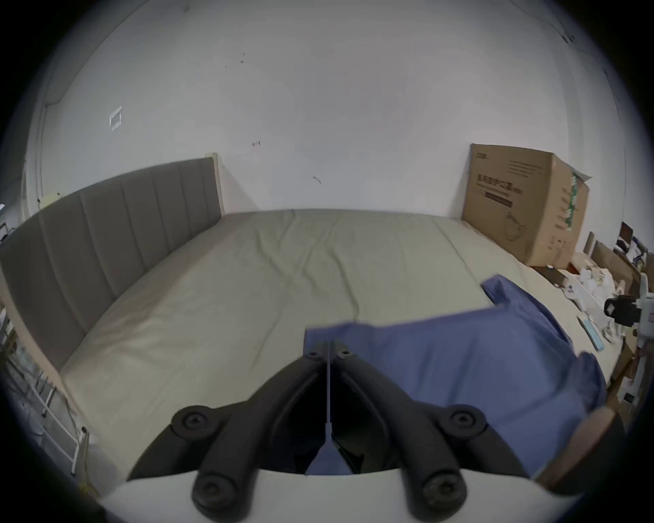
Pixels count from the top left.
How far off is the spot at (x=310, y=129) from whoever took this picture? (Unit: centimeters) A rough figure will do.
86
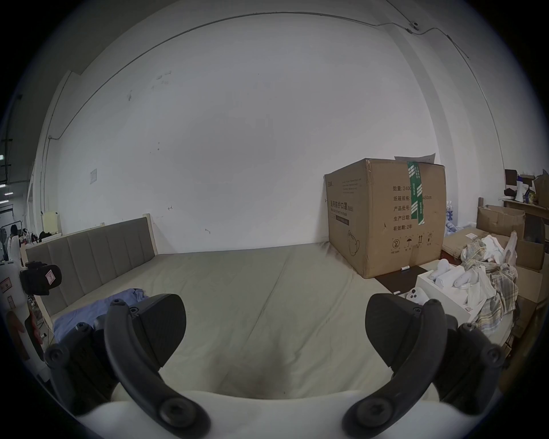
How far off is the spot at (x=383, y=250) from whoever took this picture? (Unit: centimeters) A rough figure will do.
58
